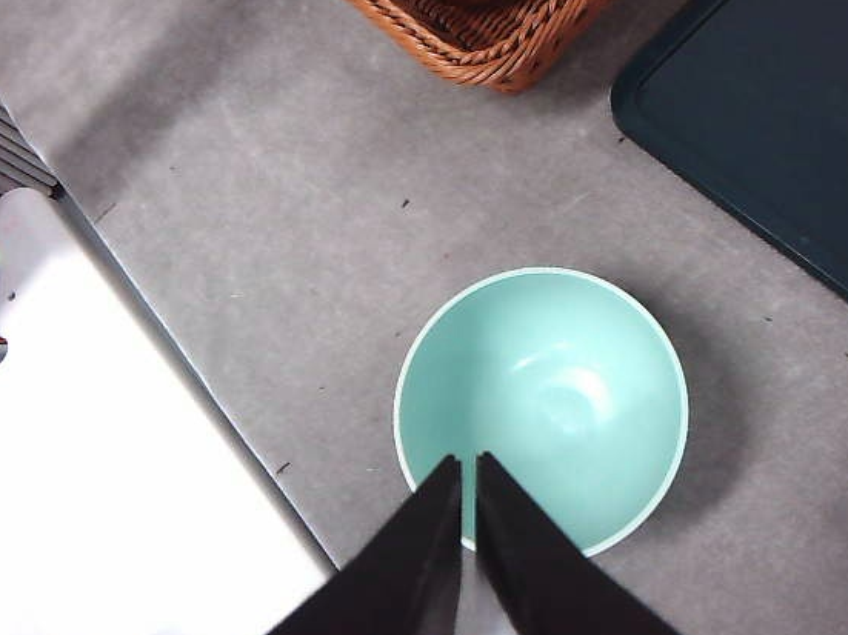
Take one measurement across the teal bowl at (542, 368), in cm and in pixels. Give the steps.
Physical span: about 12.6 cm
Edge pixels: (394, 401), (686, 417)
Span in pixels = sqrt((686 - 394)^2 + (417 - 401)^2) = 292 px
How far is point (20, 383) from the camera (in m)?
0.429
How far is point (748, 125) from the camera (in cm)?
34.2
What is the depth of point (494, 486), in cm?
10.6
